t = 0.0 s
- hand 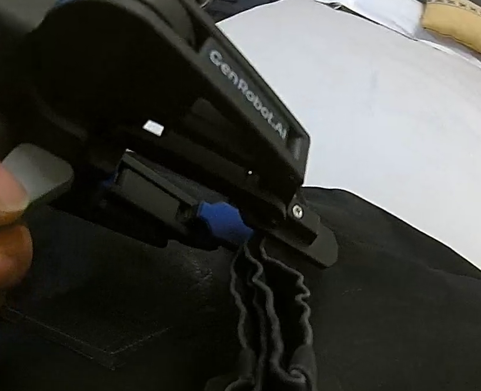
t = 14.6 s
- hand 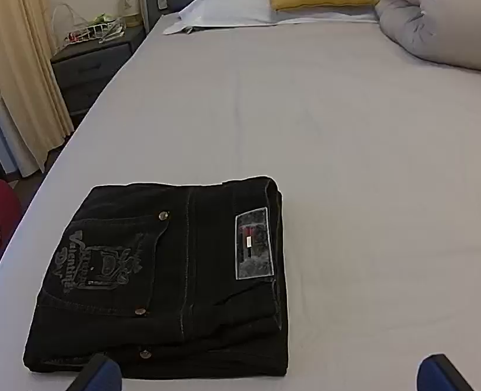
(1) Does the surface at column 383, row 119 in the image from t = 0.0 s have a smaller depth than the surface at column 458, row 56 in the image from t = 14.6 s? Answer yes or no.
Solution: yes
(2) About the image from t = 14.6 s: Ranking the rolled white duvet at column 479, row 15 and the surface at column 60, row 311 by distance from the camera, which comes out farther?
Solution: the rolled white duvet at column 479, row 15
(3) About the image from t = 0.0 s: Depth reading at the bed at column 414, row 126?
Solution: 517 mm
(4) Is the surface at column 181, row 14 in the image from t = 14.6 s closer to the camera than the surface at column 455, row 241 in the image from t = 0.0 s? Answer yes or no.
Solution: no
